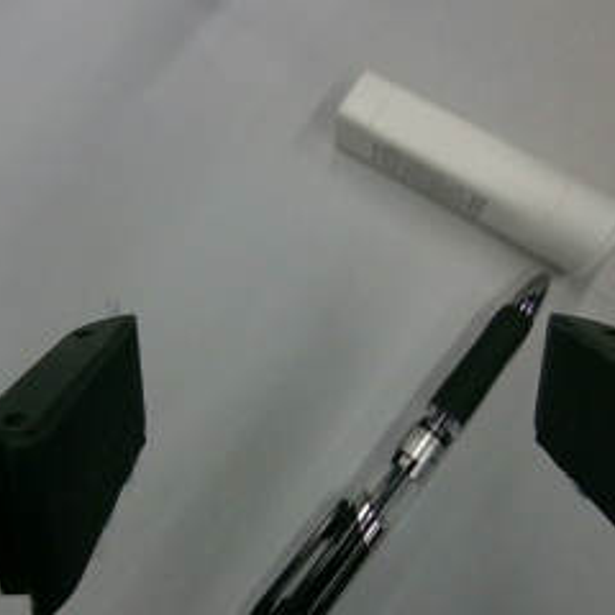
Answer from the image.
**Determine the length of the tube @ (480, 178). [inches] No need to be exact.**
Maybe 3 in.

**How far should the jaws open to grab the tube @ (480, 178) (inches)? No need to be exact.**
It measures about 1 in.

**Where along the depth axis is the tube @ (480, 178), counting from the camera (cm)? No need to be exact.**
Maybe 16 cm.

